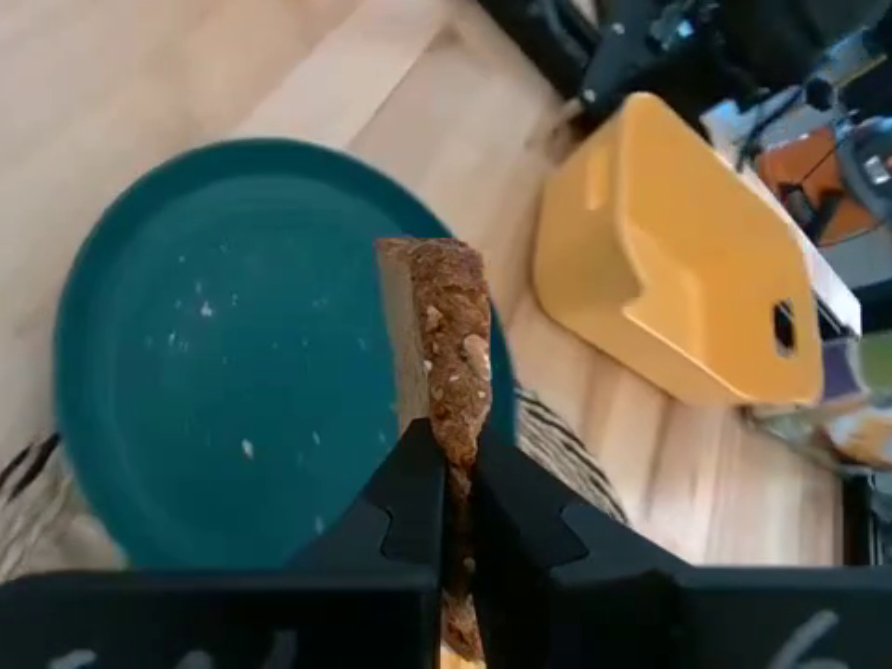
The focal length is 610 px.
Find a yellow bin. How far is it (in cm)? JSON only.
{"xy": [671, 279], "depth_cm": 45.2}
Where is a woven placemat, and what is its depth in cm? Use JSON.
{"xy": [23, 530], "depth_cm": 18.6}
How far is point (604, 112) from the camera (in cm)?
43.3
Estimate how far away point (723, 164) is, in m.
0.39
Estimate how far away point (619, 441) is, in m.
0.37
